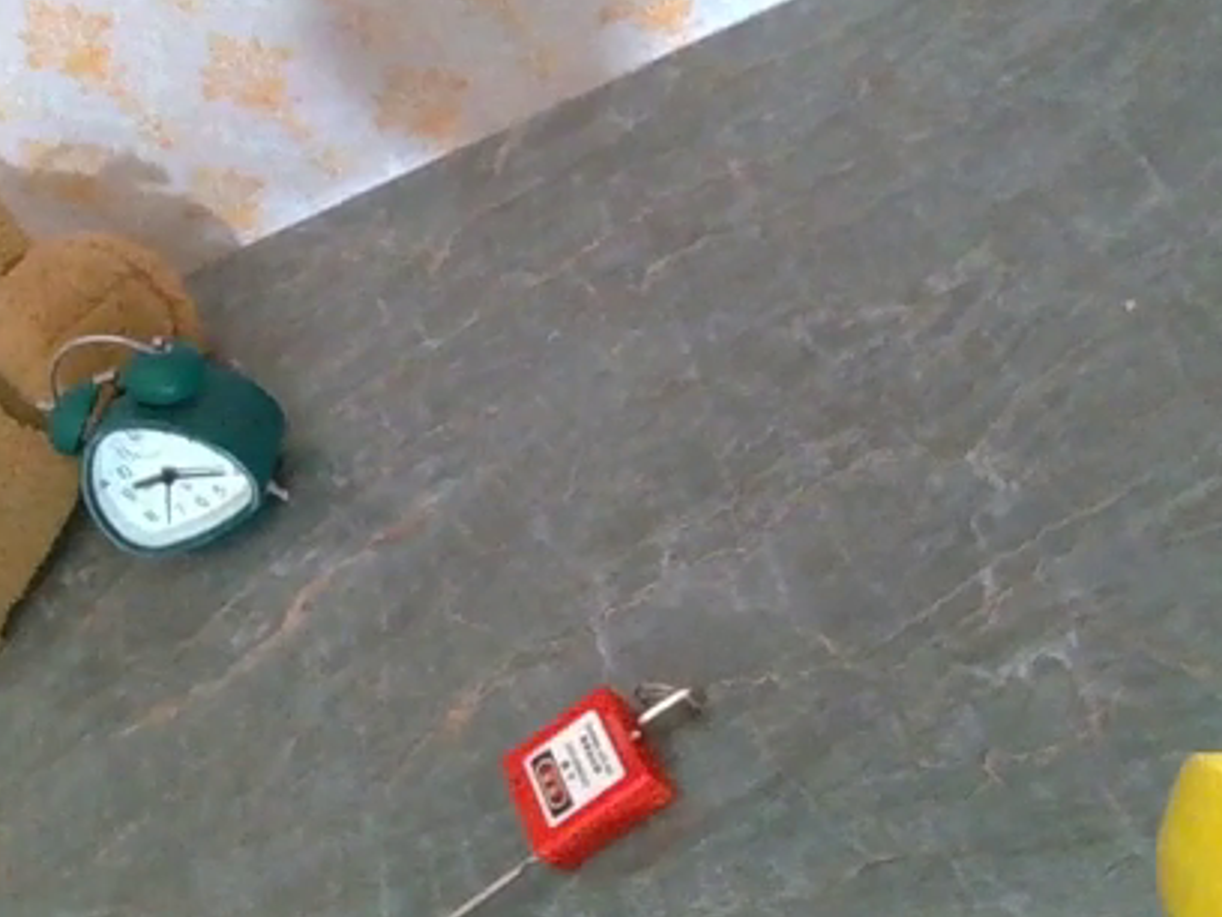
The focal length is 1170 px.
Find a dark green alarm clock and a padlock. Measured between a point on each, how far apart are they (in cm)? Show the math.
Dark green alarm clock: at (175, 436), depth ≈ 51.9 cm
Padlock: at (588, 780), depth ≈ 37.1 cm
Offset in the image plane ≈ 20.7 cm
Depth offset = 51.9 - 37.1 = 14.8 cm
Straight-line distance = sqrt(offset in the image plane^2 + depth offset^2) = sqrt(20.7^2 + 14.8^2) = 25.4 cm
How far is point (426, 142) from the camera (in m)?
0.667
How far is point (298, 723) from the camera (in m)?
0.474
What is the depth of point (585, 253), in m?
0.557
